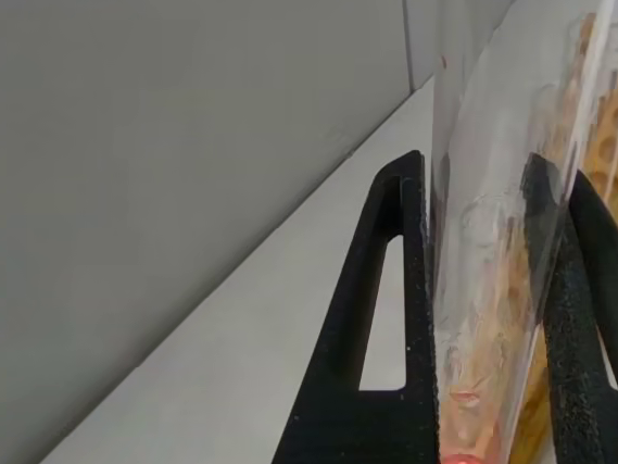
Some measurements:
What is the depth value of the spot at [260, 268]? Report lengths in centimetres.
Maybe 45.4 centimetres.
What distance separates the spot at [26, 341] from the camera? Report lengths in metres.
Somewhere near 0.363 metres.
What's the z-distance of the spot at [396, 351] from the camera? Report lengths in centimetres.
It's 37.9 centimetres away.
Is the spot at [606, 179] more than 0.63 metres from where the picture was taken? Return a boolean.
False
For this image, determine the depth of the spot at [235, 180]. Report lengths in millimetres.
Approximately 437 millimetres.
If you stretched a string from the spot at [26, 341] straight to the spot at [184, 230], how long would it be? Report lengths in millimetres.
It comes to 99 millimetres.
